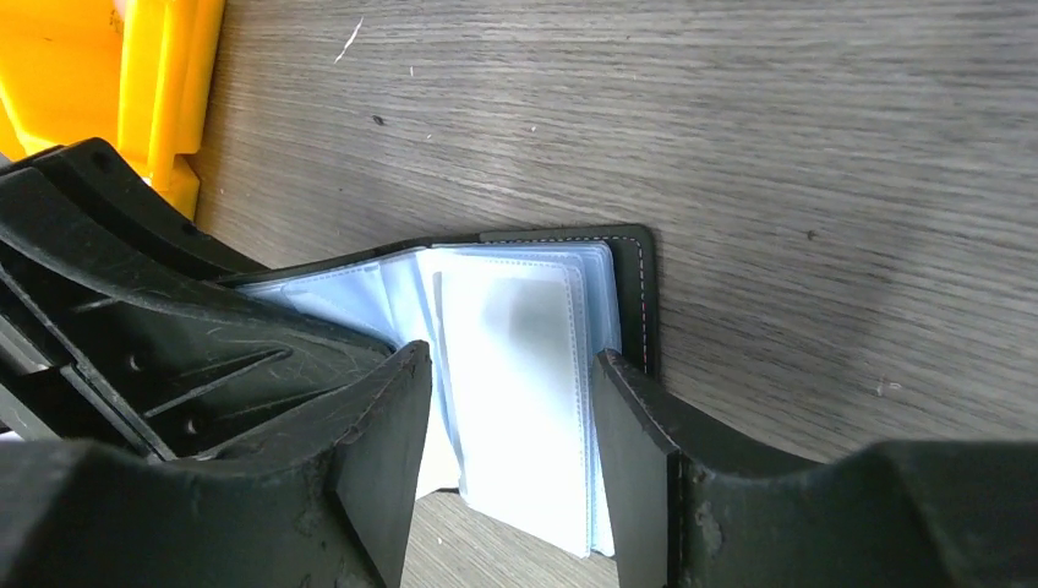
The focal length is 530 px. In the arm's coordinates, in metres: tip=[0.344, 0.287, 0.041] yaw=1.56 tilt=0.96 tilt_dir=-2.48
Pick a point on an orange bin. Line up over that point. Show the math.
Orange bin: at (105, 74)
Spot straight below the gripper: (539, 346)
Gap right in the image ≈ -0.336 m
Gap up in the image ≈ 0.119 m
Image right, in the arm's axes = (cos(yaw), sin(yaw)) = (cos(1.56), sin(1.56)) = (0.011, 1.000)
Image up, in the arm's axes = (-sin(yaw), cos(yaw)) = (-1.000, 0.011)
Move = gap right × image right + gap up × image up = -0.336 × (0.011, 1.000) + 0.119 × (-1.000, 0.011) = (-0.123, -0.335) m
Target = tip + move = (0.344, 0.287) + (-0.123, -0.335) = (0.221, -0.048) m
Distance to move = √((-0.123)² + (-0.335)²) = 0.357 m
Lined up before moving (within 0.02 m)? 0.357 ≥ 0.02, so no
